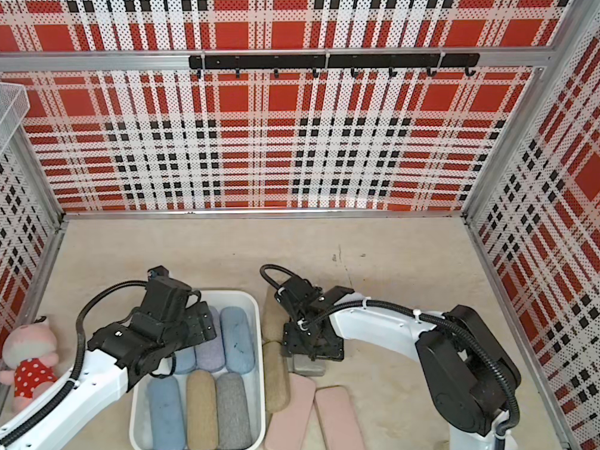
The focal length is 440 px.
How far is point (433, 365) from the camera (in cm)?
51.2
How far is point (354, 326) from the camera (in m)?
0.648
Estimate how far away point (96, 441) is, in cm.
84.6
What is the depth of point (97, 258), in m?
1.136
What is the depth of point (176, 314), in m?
0.644
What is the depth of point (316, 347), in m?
0.817
